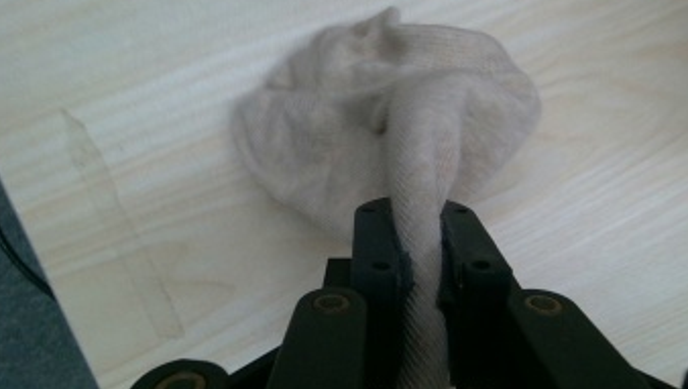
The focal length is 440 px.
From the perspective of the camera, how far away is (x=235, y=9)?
16.4 centimetres

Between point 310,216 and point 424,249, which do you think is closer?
point 424,249

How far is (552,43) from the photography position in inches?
6.44

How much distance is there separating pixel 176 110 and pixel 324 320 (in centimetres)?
12.1

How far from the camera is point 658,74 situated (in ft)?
0.54

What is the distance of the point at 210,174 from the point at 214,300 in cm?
4.6

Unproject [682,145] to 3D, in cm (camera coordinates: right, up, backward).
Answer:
(13.2, 1.9, -16.3)

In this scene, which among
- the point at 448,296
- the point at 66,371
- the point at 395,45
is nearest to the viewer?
the point at 448,296

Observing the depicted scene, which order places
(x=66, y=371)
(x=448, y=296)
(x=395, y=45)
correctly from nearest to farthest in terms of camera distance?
(x=448, y=296) < (x=395, y=45) < (x=66, y=371)

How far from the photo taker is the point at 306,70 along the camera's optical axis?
15.9 cm

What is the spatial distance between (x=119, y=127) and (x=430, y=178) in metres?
0.12

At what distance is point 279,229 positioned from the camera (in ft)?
0.54

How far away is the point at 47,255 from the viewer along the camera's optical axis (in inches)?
6.42

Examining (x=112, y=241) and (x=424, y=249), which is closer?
(x=424, y=249)

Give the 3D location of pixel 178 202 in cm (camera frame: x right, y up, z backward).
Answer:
(-6.0, -0.3, -16.3)

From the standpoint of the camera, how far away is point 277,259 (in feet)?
0.54

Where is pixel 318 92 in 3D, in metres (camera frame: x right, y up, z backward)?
(-0.008, 0.035, -0.153)

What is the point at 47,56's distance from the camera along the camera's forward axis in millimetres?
164

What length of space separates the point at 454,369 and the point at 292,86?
0.12 metres

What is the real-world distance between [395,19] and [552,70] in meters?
0.06

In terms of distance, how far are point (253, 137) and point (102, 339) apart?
0.09 m

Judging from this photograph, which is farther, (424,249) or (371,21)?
(371,21)

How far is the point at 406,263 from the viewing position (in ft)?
0.29
